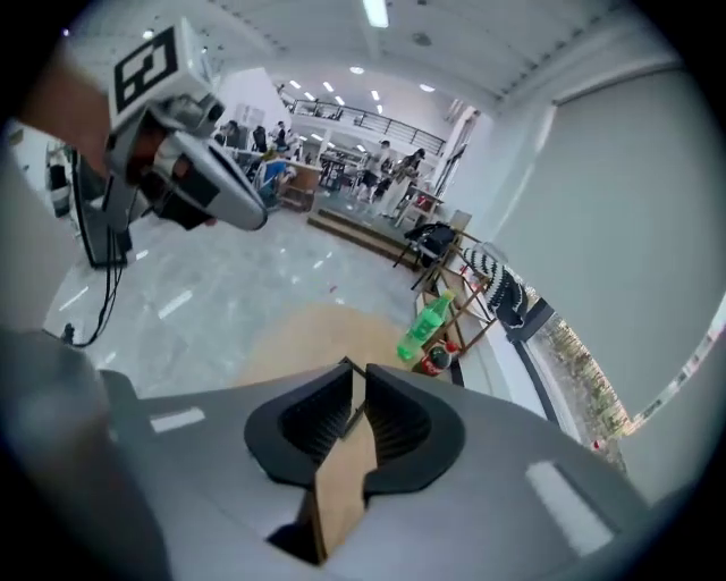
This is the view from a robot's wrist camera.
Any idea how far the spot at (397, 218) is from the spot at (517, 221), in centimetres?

about 230.8 cm

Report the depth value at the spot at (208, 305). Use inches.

about 33.3 in

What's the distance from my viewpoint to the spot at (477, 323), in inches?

about 41.8 in

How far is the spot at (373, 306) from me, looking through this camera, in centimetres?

about 146.0 cm

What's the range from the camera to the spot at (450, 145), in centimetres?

about 388.8 cm

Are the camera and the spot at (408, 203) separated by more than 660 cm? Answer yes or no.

no

